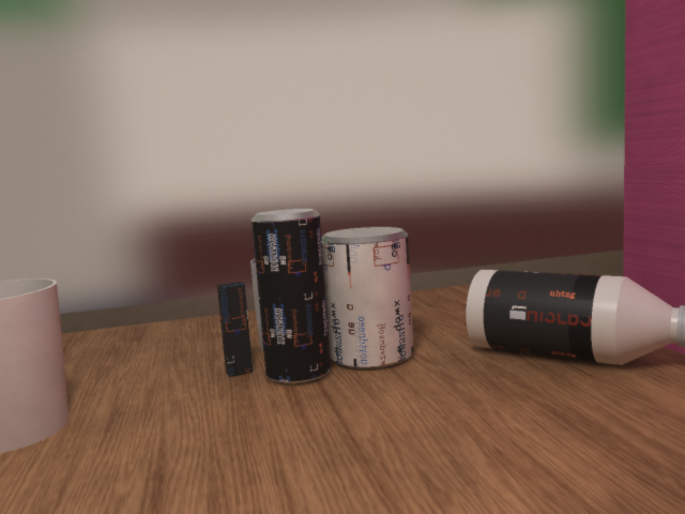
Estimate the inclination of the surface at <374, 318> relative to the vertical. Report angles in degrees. about 0°
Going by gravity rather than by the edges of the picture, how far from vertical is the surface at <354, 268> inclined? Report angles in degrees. about 0°
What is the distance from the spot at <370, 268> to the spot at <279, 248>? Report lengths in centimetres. about 7.5 centimeters
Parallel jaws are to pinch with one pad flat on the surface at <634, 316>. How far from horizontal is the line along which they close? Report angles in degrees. about 20°
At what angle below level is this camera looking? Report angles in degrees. about 9°
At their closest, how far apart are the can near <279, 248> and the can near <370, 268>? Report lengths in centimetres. about 0.6 centimeters
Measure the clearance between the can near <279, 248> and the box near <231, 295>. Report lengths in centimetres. about 1.5 centimeters
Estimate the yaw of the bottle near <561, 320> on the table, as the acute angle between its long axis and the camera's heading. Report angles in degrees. about 55°
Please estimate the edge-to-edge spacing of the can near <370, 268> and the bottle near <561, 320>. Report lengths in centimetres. about 4.5 centimeters
